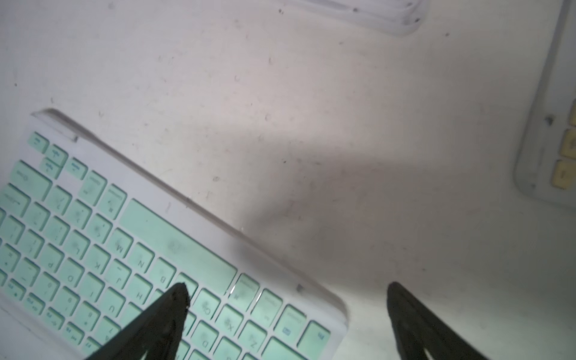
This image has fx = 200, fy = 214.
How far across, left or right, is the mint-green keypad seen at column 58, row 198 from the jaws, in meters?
Left by 0.16 metres
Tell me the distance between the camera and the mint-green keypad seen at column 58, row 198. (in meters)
0.14 metres
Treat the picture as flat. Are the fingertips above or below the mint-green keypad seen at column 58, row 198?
Below
